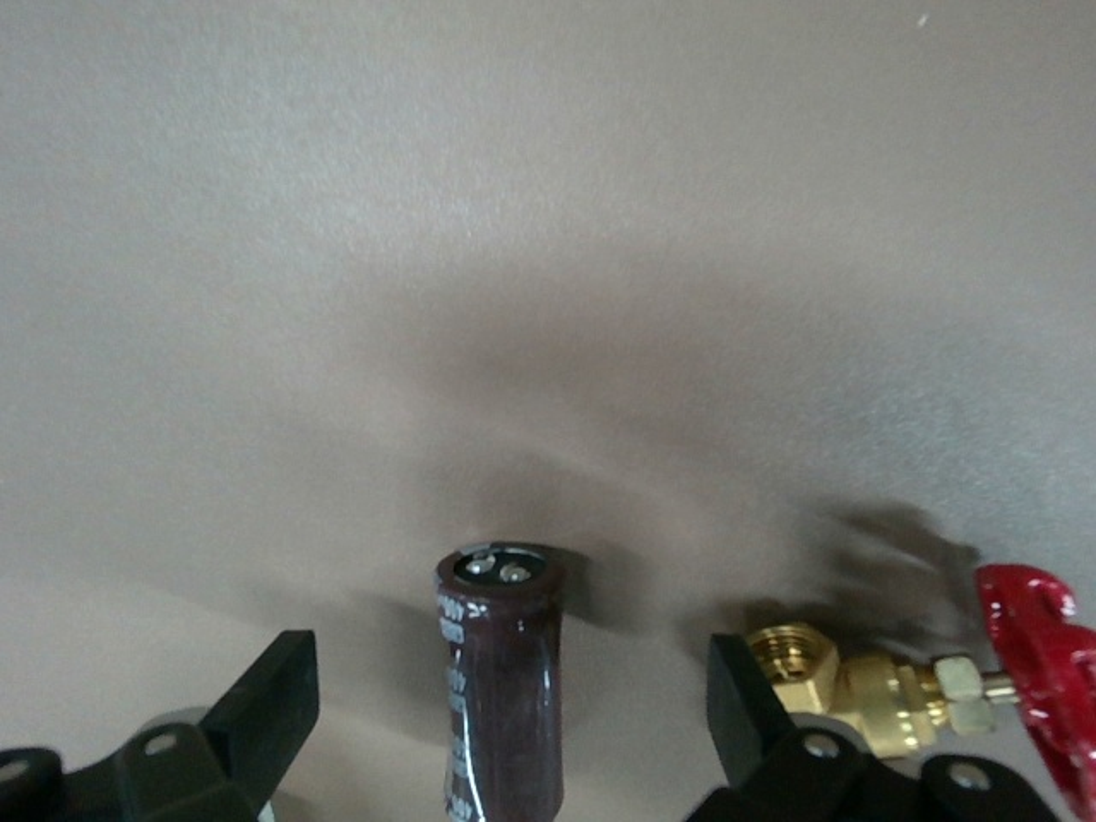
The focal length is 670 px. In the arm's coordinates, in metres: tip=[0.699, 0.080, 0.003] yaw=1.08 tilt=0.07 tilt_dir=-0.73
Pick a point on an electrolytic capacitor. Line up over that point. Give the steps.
Electrolytic capacitor: pixel (495, 679)
Where the gripper would land: (511, 669)
Offset right in the picture ≈ -0.001 m
Offset up in the picture ≈ 0.008 m
Picture right, in the arm's axes = (cos(yaw), sin(yaw)) = (cos(1.08), sin(1.08)) = (0.471, 0.882)
Picture up, in the arm's axes = (-sin(yaw), cos(yaw)) = (-0.882, 0.471)
Move = offset right × picture right + offset up × picture up = -0.001 × (0.471, 0.882) + 0.008 × (-0.882, 0.471) = (-0.008, 0.003) m
Goal = tip + move = (0.699, 0.080) + (-0.008, 0.003) = (0.691, 0.083) m
Length of the move = √((-0.008)² + 0.003²) = 0.009 m
Lined up already (within 0.02 m)? 0.009 < 0.02, so yes
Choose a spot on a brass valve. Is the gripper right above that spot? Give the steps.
Brass valve: pixel (855, 685)
Where the gripper would land: (511, 669)
Offset right in the picture ≈ 0.079 m
Offset up in the picture ≈ 0.003 m
Picture right, in the arm's axes = (cos(yaw), sin(yaw)) = (cos(1.08), sin(1.08)) = (0.471, 0.882)
Picture up, in the arm's axes = (-sin(yaw), cos(yaw)) = (-0.882, 0.471)
Move = offset right × picture right + offset up × picture up = 0.079 × (0.471, 0.882) + 0.003 × (-0.882, 0.471) = (0.035, 0.071) m
Goal = tip + move = (0.699, 0.080) + (0.035, 0.071) = (0.734, 0.151) m
Length of the move = √(0.035² + 0.071²) = 0.079 m
Lined up (within 0.02 m)? 0.079 ≥ 0.02, so no
